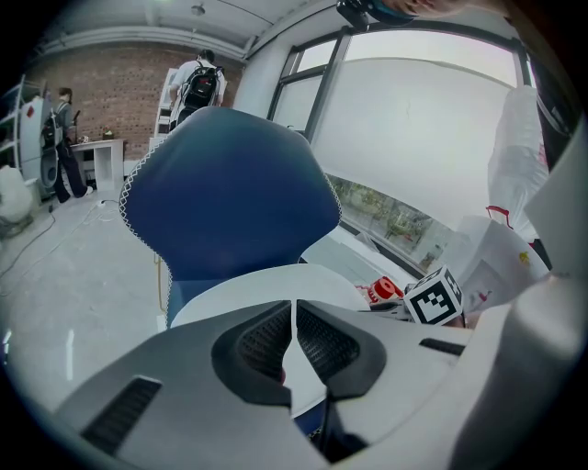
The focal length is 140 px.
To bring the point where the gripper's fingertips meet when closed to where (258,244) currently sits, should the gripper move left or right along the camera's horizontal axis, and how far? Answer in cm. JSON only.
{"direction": "left", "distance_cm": 8.9}

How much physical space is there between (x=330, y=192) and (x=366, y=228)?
1021 millimetres

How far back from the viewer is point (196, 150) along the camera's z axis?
0.619ft

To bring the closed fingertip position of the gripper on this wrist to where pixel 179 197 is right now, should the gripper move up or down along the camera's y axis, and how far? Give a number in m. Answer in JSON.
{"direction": "up", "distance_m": 0.110}

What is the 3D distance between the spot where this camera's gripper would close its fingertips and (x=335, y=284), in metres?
0.214

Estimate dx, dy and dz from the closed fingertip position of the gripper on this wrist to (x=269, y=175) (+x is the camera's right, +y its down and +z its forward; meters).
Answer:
(-0.056, -0.168, 0.161)

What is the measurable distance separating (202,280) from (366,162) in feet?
4.381

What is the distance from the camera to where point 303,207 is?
328 mm

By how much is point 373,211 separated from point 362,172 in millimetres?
360

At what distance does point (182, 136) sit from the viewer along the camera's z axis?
17.2 centimetres

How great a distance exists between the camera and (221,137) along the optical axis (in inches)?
8.22

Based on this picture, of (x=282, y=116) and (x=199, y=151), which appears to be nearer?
(x=199, y=151)

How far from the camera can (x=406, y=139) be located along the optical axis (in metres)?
0.774

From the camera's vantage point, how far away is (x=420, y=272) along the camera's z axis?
0.763 meters

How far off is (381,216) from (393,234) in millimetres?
187

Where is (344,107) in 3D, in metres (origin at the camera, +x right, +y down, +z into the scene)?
(0.508, -1.238, 1.068)

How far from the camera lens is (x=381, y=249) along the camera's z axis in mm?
943

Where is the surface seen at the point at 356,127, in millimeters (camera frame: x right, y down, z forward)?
(577, -964, 1038)

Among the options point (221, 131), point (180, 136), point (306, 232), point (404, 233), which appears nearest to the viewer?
point (180, 136)

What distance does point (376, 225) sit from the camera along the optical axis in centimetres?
113.1

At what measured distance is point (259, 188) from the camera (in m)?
0.268

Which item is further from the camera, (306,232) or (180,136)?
(306,232)

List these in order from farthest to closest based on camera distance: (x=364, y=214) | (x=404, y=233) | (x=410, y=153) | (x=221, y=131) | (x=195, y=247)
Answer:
(x=364, y=214), (x=404, y=233), (x=410, y=153), (x=195, y=247), (x=221, y=131)

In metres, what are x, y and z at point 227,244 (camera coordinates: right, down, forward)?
(-0.141, 0.028, 0.283)

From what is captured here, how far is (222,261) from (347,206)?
4.167ft

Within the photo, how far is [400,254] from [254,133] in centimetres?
121.1

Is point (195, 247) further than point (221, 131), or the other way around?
point (195, 247)
